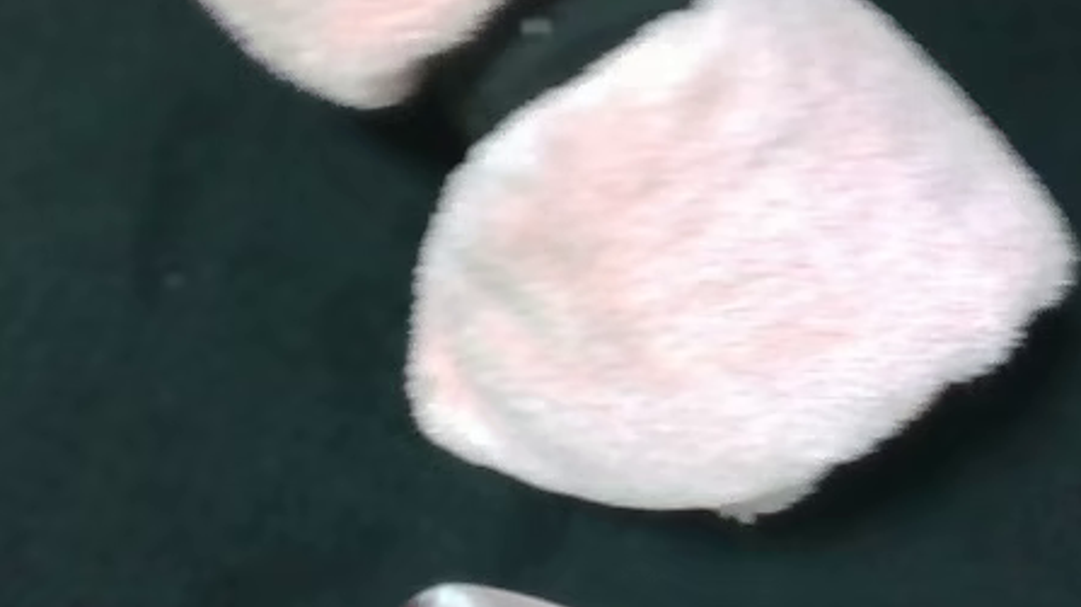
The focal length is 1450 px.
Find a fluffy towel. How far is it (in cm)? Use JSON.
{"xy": [724, 259], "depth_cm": 23.6}
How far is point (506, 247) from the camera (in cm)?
24.7
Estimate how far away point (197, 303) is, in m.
0.309
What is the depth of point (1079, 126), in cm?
31.1
